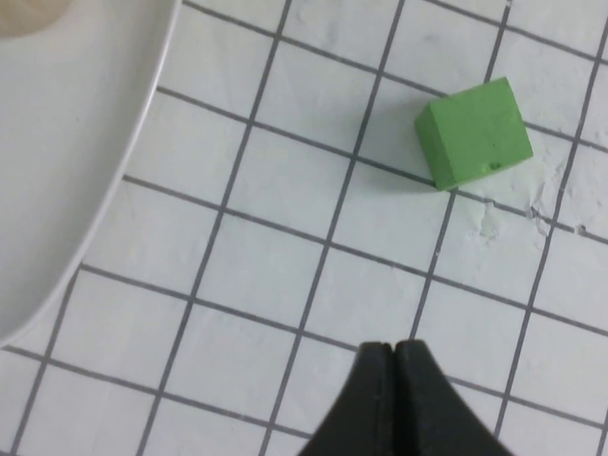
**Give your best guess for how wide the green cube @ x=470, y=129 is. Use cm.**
4.4

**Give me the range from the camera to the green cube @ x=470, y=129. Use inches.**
9.8

